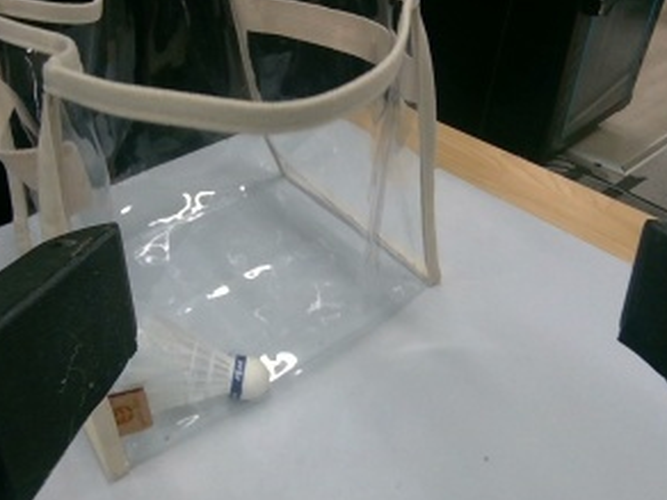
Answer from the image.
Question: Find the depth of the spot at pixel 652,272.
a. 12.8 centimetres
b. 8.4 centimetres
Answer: b.

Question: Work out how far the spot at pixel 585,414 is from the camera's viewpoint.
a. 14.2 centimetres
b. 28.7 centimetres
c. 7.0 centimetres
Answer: b.

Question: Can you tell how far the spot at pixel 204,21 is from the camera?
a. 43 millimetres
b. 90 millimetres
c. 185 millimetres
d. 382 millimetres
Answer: d.

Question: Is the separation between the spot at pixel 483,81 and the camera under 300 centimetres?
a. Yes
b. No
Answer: a.

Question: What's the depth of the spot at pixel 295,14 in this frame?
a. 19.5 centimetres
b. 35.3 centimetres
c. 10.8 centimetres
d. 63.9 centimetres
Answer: b.

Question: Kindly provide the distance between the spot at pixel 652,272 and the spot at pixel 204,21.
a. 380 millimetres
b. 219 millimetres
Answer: a.

